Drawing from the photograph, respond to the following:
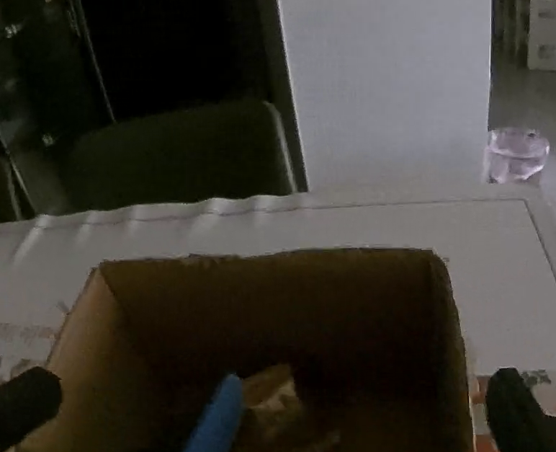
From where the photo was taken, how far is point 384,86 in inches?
49.17

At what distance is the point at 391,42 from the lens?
45.84 inches

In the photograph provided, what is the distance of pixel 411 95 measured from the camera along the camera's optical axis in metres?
1.25

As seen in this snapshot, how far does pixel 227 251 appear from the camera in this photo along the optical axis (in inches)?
21.11

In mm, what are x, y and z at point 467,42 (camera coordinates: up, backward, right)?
(539, -1113, 519)

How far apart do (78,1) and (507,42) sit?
320.7cm

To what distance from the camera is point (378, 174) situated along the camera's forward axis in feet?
4.71

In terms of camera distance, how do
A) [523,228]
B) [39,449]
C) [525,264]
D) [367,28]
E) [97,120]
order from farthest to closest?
[97,120]
[367,28]
[523,228]
[525,264]
[39,449]

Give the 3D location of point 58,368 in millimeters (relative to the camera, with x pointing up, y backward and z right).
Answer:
(-82, -240, -138)

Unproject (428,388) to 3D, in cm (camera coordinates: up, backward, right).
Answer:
(-12.5, -31.0, 11.2)

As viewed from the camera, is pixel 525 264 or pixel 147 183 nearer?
pixel 525 264

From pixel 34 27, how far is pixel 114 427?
1.70 meters

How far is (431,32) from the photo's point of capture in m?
1.12

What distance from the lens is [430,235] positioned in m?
0.48

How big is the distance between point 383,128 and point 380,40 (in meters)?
0.29

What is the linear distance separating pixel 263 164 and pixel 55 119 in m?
1.43

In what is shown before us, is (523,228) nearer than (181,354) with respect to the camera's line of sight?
No

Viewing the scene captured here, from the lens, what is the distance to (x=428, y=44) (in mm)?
1144

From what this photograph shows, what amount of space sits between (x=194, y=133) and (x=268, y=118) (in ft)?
0.38

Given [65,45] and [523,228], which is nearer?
[523,228]

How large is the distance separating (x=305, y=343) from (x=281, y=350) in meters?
0.02

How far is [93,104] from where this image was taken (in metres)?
1.59

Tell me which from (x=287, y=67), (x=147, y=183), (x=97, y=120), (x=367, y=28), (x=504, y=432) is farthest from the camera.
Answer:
(x=97, y=120)
